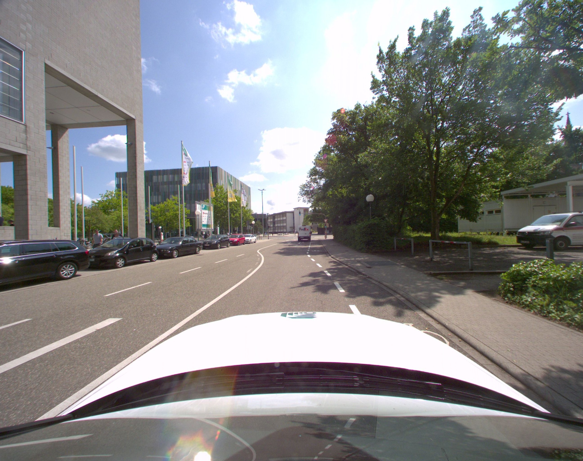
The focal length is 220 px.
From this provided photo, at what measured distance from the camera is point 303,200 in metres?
37.0

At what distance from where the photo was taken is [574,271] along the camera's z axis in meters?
3.64

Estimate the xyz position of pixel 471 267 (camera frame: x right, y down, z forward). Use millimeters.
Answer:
(6072, 1308, 7538)

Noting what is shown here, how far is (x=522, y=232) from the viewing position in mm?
12625

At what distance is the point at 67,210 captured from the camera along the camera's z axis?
15112 millimetres

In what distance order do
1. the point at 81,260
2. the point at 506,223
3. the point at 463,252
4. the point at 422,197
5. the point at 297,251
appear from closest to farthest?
the point at 81,260 → the point at 463,252 → the point at 422,197 → the point at 297,251 → the point at 506,223

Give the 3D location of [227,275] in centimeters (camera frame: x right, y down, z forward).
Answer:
(-243, 161, 774)

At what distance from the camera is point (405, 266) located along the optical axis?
8.54 m

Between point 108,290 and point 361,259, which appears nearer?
point 108,290

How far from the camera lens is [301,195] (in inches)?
1417

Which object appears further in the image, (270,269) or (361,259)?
(361,259)

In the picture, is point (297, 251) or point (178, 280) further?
point (297, 251)

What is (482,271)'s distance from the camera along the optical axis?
663cm

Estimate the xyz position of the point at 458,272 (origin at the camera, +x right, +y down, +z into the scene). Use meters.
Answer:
(4.97, 1.31, 6.66)

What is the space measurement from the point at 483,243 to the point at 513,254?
3975mm

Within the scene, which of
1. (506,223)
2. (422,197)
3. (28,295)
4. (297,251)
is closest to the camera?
(28,295)

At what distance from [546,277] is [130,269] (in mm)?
13621

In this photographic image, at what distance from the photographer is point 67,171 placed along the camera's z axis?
49.9 ft

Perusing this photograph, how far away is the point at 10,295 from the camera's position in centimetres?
595

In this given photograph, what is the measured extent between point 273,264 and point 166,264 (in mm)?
6152

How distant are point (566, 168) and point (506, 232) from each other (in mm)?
27165

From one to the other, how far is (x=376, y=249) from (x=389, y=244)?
0.95m

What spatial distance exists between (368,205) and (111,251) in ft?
66.2
